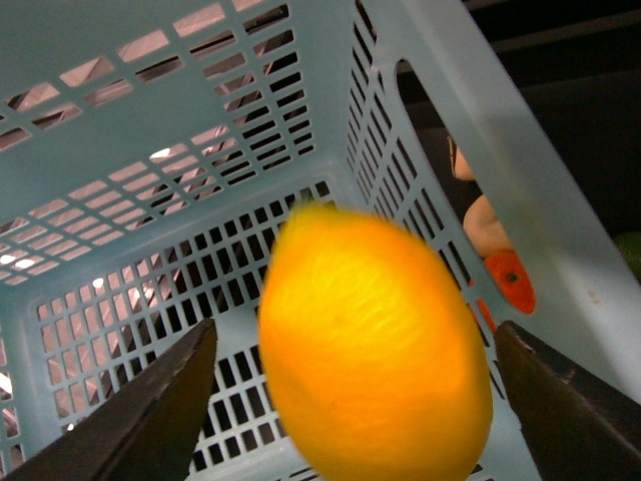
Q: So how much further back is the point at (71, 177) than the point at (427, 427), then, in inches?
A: Close to 6 inches.
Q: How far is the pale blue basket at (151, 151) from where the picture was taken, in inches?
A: The camera is 10 inches from the pale blue basket at (151, 151).
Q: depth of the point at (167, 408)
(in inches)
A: 3 inches or so.
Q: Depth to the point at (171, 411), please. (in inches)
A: Its depth is about 3 inches.
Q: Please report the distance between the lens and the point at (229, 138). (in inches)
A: Approximately 10 inches.
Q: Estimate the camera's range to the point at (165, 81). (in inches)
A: It's about 8 inches away.
